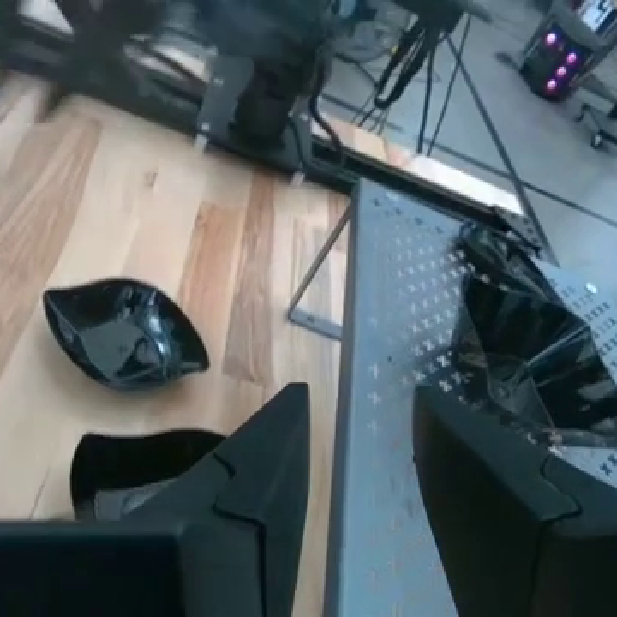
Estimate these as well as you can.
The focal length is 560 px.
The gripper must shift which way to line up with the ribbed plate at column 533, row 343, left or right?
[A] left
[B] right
[B] right
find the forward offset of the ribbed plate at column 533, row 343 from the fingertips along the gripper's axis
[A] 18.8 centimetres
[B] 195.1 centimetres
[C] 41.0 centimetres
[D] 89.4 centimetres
[A] 18.8 centimetres
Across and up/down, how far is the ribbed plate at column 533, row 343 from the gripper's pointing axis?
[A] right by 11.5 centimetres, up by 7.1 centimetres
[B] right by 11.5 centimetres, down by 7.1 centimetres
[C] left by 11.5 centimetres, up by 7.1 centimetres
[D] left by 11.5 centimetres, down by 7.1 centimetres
[B] right by 11.5 centimetres, down by 7.1 centimetres
